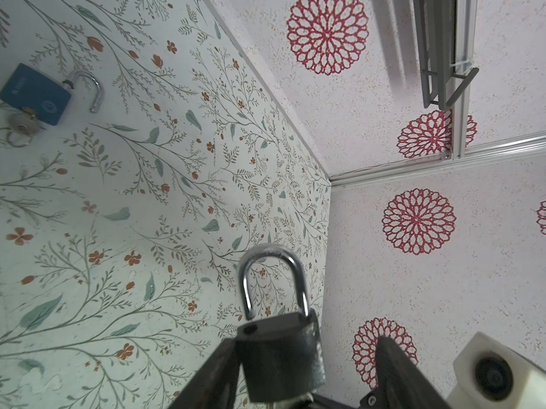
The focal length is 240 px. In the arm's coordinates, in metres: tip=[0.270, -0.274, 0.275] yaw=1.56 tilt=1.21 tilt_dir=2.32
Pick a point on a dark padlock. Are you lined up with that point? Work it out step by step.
Dark padlock: at (282, 358)
Where the gripper would land, going straight down: (306, 352)
Gap right in the image ≈ -0.011 m
Gap up in the image ≈ 0.000 m
Image right, in the arm's axes = (cos(yaw), sin(yaw)) = (cos(1.56), sin(1.56)) = (0.011, 1.000)
Image up, in the arm's axes = (-sin(yaw), cos(yaw)) = (-1.000, 0.011)
Move = gap right × image right + gap up × image up = -0.011 × (0.011, 1.000) + 0.000 × (-1.000, 0.011) = (0.000, -0.011) m
Target = tip + move = (0.270, -0.274) + (0.000, -0.011) = (0.270, -0.285) m
Distance to move = √(0.000² + (-0.011)²) = 0.011 m
Lined up (within 0.02 m)? 0.011 < 0.02, so yes
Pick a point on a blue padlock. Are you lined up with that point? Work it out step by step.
Blue padlock: at (36, 95)
Where the gripper would land, going straight down: (306, 352)
Gap right in the image ≈ -0.037 m
Gap up in the image ≈ 0.180 m
Image right, in the arm's axes = (cos(yaw), sin(yaw)) = (cos(1.56), sin(1.56)) = (0.011, 1.000)
Image up, in the arm's axes = (-sin(yaw), cos(yaw)) = (-1.000, 0.011)
Move = gap right × image right + gap up × image up = -0.037 × (0.011, 1.000) + 0.180 × (-1.000, 0.011) = (-0.180, -0.035) m
Target = tip + move = (0.270, -0.274) + (-0.180, -0.035) = (0.090, -0.309) m
Distance to move = √((-0.180)² + (-0.035)²) = 0.183 m
Lined up (within 0.02 m)? 0.183 ≥ 0.02, so no
